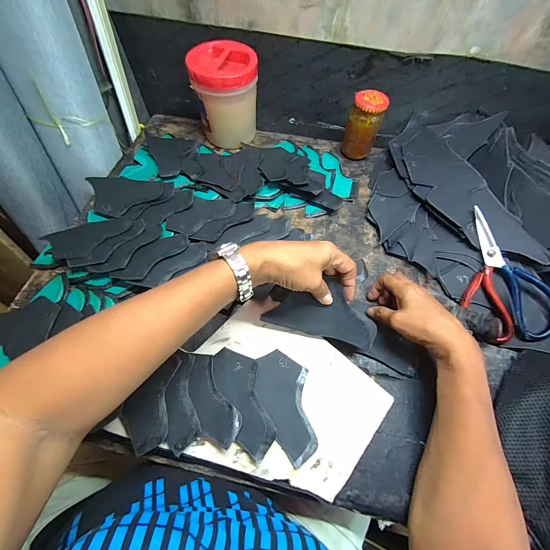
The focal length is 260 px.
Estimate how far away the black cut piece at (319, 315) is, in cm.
33.3
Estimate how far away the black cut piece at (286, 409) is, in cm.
30.3
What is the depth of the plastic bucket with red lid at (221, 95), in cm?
50.6
